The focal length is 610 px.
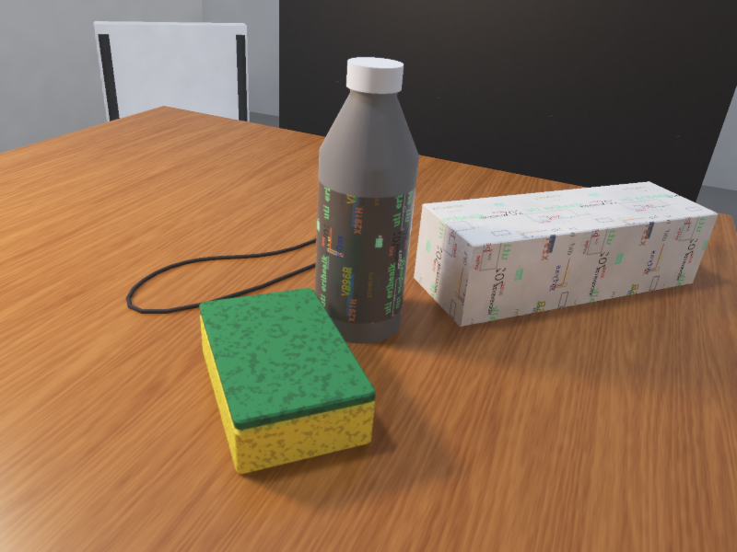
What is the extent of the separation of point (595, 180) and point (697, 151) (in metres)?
0.15

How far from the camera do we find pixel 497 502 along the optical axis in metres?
0.28

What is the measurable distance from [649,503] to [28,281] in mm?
400

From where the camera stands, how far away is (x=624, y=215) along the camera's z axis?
43.6cm

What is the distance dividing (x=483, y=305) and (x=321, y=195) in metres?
0.13

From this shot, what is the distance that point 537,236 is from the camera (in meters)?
0.39

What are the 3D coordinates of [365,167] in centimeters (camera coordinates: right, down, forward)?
(-0.2, -5.8, 32.6)

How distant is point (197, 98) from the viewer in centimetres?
185.2

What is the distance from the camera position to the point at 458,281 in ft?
1.31

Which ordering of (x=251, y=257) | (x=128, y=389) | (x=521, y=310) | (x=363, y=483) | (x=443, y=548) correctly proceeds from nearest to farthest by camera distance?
(x=443, y=548), (x=363, y=483), (x=128, y=389), (x=521, y=310), (x=251, y=257)

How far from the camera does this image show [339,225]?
0.35 metres

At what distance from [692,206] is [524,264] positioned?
162mm

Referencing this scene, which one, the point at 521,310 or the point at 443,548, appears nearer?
the point at 443,548

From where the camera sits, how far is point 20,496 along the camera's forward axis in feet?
0.87

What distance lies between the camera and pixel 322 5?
1038 millimetres

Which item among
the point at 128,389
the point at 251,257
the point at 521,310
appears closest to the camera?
the point at 128,389

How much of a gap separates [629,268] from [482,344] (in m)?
0.14

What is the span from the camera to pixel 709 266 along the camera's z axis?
0.51 meters

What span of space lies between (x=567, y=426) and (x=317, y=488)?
139mm

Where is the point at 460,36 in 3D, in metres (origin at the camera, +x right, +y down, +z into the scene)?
(0.146, -0.382, 0.972)

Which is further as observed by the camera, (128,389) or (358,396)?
(128,389)

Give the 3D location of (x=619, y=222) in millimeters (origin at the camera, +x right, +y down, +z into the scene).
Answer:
(175, -37, 425)
